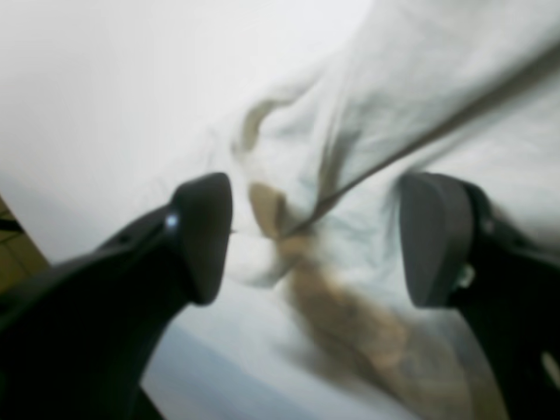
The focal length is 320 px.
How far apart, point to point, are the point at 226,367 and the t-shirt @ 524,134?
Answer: about 197 millimetres
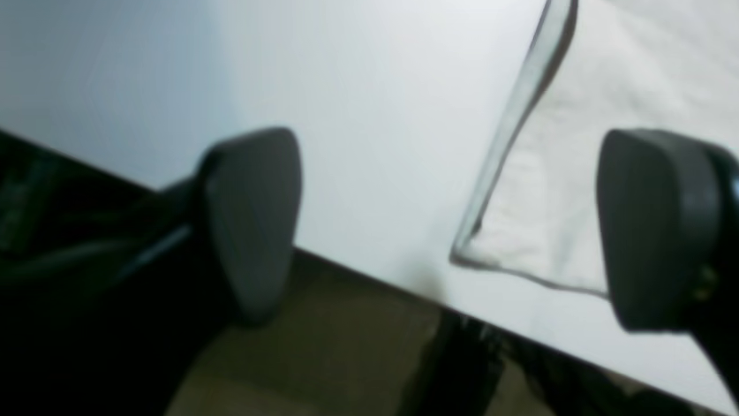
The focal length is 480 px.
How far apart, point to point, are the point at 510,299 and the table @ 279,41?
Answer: about 137 millimetres
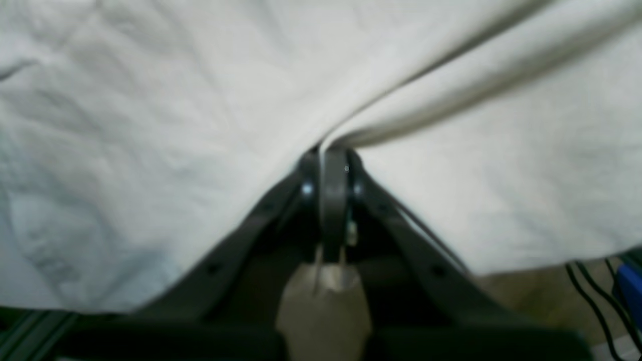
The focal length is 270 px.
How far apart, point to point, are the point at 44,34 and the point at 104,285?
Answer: about 126 millimetres
